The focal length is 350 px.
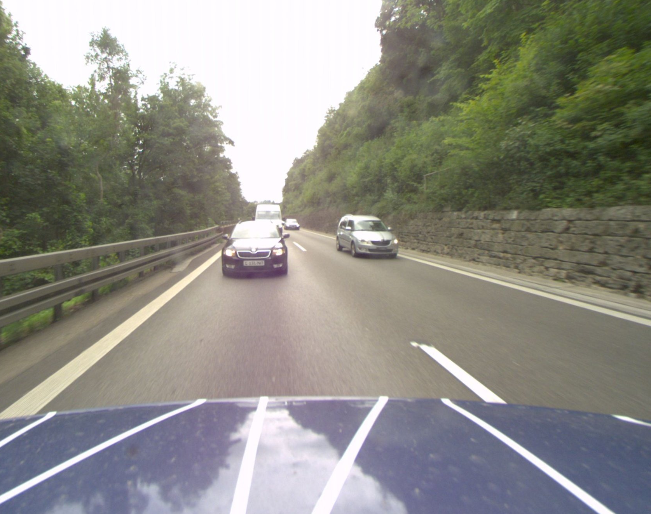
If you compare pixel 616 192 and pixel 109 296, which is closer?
pixel 109 296

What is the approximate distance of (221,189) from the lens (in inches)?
2489

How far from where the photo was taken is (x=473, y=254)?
40.0ft

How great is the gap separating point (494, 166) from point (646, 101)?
11.9ft

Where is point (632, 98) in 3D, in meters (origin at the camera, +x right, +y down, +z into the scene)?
(6.53, -3.50, 8.68)

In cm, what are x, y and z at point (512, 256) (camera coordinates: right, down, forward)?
(490, -9, 1068)

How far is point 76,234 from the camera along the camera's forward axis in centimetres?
1218

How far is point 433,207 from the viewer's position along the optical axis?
51.1 ft

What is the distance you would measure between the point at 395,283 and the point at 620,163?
5271 millimetres

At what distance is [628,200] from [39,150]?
64.2 feet

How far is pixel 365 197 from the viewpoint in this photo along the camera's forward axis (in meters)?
25.2

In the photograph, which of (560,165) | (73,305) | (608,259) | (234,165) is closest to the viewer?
(73,305)

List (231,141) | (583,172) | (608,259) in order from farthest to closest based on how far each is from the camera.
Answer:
(231,141)
(583,172)
(608,259)

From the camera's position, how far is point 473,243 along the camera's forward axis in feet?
40.7

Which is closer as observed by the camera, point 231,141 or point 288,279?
point 288,279

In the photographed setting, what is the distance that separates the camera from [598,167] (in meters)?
9.04

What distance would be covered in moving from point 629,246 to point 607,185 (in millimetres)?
1863

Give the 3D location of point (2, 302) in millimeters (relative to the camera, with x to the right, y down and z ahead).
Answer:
(-8690, 1282, 8332)

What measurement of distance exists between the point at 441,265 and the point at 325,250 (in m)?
5.62

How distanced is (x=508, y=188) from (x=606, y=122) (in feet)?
9.83

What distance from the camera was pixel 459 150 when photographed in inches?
582

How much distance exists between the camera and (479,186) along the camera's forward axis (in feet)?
42.1

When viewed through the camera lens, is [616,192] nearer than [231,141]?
Yes
